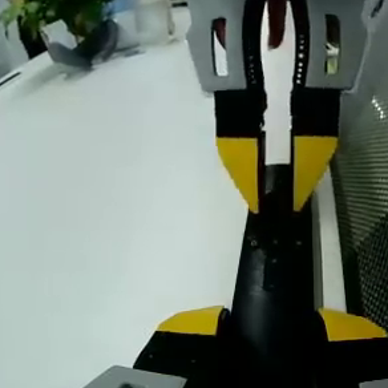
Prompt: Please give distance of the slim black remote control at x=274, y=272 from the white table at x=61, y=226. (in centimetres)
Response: 16.6

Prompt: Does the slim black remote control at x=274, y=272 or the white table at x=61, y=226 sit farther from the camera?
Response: white table

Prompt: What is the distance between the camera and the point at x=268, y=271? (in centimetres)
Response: 12.7

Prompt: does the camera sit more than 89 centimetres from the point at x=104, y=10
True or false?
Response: false

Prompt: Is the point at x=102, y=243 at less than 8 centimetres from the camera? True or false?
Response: false

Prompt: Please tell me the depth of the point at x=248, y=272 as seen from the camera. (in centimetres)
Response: 13.2

